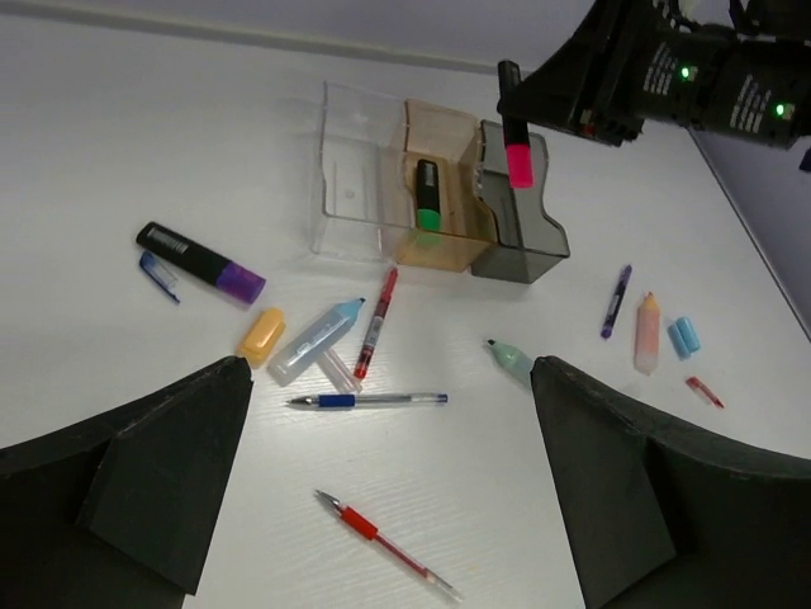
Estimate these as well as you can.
Prompt: Gripper needs to go left or right to reach the red pen at (382, 310)? Tell me briefly.
Response: The red pen at (382, 310)? left.

Prompt: What distance is the purple marker at (179, 250) from the robot's fingertips? (in centimetres) Tell me briefly.
Response: Around 31.2 centimeters to the purple marker at (179, 250).

Prompt: Give me the depth of the red pen at (382, 310). (in centimetres) Tell me briefly.
Response: Its depth is about 44.5 centimeters.

